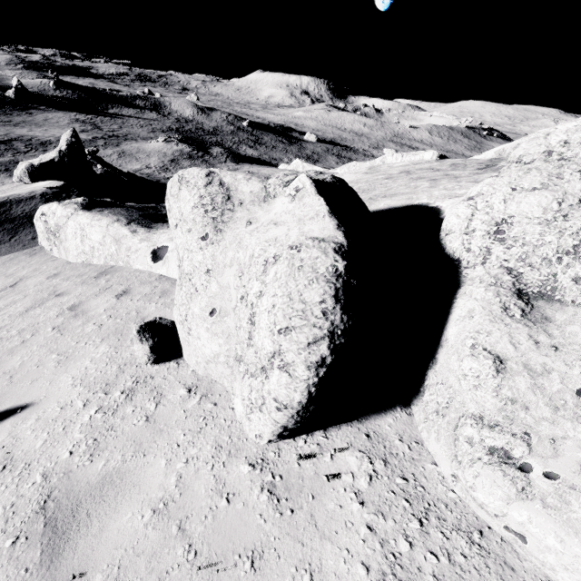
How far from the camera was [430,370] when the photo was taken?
8.61 ft

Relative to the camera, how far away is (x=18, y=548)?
2234 mm

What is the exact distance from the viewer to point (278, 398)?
2.29m

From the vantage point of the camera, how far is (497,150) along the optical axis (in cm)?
1969

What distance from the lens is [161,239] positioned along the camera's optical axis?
8.80m

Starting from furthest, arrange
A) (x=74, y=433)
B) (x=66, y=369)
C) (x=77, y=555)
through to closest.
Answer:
(x=66, y=369) → (x=74, y=433) → (x=77, y=555)

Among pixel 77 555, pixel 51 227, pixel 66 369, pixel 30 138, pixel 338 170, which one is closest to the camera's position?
pixel 77 555

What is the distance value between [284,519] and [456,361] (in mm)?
1754

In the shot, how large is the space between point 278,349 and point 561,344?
210 cm

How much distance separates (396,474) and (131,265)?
29.6 feet

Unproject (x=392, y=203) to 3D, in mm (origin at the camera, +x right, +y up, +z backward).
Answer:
(1524, 1294, -4336)

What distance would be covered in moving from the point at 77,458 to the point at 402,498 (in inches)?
119

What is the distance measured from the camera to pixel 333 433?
2.61m

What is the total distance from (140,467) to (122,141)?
206ft

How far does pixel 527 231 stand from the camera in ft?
8.41

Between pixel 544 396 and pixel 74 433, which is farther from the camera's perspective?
pixel 74 433

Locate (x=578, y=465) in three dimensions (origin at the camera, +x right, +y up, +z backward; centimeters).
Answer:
(165, -100, -166)

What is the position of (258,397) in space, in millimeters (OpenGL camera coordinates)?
(-282, -934, -2545)

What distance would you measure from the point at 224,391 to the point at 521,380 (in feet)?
9.03

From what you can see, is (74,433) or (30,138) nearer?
(74,433)

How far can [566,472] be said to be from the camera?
1.66 m

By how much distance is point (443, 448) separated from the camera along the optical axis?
2.20 m
